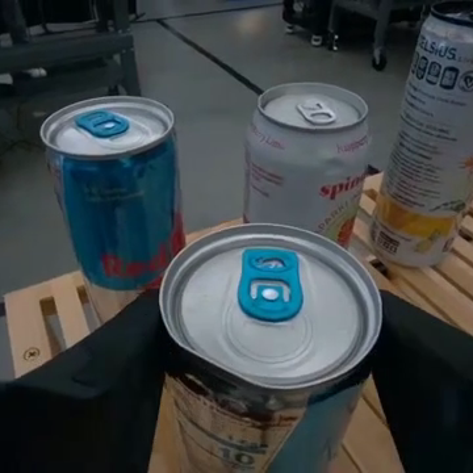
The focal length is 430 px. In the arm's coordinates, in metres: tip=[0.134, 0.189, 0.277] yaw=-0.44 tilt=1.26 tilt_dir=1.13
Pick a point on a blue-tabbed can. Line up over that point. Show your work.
Blue-tabbed can: pixel (268, 344)
Going straight down, the gripper lands at: (273, 314)
Offset right in the picture ≈ -0.003 m
Offset up in the picture ≈ -0.020 m
Picture right, in the arm's axes = (cos(yaw), sin(yaw)) = (cos(-0.44), sin(-0.44)) = (0.905, -0.426)
Picture up, in the arm's axes = (-sin(yaw), cos(yaw)) = (0.426, 0.905)
Move = offset right × picture right + offset up × picture up = -0.003 × (0.905, -0.426) + (-0.020) × (0.426, 0.905) = (-0.011, -0.017) m
Goal = tip + move = (0.134, 0.189) + (-0.011, -0.017) = (0.123, 0.172) m
Length of the move = √((-0.011)² + (-0.017)²) = 0.02025 m
Lined up before moving (within 0.02 m)? 0.02025 ≥ 0.02, so no
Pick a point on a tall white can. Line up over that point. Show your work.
Tall white can: pixel (453, 129)
Going straight down, the gripper lands at: (273, 314)
Offset right in the picture ≈ 0.106 m
Offset up in the picture ≈ 0.137 m
Picture right, in the arm's axes = (cos(yaw), sin(yaw)) = (cos(-0.44), sin(-0.44)) = (0.905, -0.426)
Picture up, in the arm's axes = (-sin(yaw), cos(yaw)) = (0.426, 0.905)
Move = offset right × picture right + offset up × picture up = 0.106 × (0.905, -0.426) + 0.137 × (0.426, 0.905) = (0.154, 0.079) m
Goal = tip + move = (0.134, 0.189) + (0.154, 0.079) = (0.288, 0.268) m
Length of the move = √(0.154² + 0.079²) = 0.173 m
Lined up before moving (within 0.02 m)? 0.173 ≥ 0.02, so no
